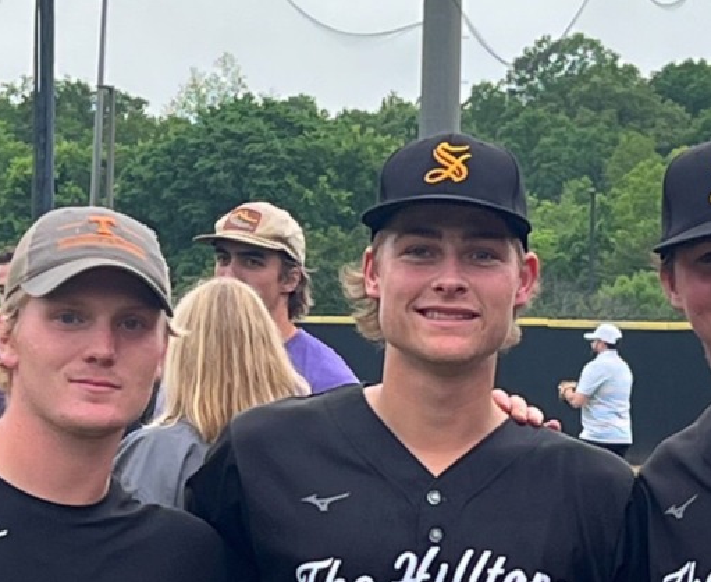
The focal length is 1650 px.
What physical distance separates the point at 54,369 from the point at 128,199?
133ft

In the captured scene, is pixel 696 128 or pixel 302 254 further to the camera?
pixel 696 128

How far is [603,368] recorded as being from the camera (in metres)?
15.8

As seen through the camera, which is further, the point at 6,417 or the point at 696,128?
the point at 696,128

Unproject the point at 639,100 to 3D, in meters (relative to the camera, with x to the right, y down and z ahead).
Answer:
(5.56, -3.73, 32.34)

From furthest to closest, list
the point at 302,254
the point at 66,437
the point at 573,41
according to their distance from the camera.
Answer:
1. the point at 573,41
2. the point at 302,254
3. the point at 66,437

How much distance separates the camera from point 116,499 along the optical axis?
2768 millimetres

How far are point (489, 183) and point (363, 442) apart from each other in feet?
1.71

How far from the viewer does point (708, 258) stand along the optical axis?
2.85 metres

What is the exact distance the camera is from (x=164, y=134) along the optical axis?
46428 mm

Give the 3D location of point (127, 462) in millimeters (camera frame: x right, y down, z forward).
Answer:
(-615, 464, 4483)

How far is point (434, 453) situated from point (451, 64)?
542 centimetres

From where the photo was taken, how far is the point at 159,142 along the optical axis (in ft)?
144

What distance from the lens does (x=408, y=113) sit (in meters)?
42.3

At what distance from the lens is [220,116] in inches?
1727

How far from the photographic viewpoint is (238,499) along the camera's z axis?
9.99 feet

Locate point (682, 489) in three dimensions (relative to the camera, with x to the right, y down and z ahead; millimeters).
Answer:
(584, 354, 2914)

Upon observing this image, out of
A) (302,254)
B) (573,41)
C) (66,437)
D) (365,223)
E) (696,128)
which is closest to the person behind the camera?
(66,437)

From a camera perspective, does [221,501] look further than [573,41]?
No

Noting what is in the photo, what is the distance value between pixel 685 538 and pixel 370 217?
840mm

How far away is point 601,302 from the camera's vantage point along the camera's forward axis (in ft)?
78.5

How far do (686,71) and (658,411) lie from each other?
17154mm

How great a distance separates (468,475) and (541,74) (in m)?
22.2
